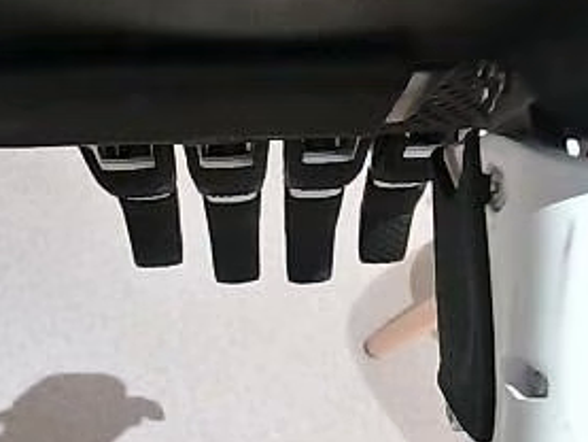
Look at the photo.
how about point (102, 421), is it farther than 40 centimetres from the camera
Yes.
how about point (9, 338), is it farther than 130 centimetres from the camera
No.
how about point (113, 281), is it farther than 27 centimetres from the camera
Yes.
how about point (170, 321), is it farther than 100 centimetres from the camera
No.
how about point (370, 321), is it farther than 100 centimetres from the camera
No.
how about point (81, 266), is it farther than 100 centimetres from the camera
No.
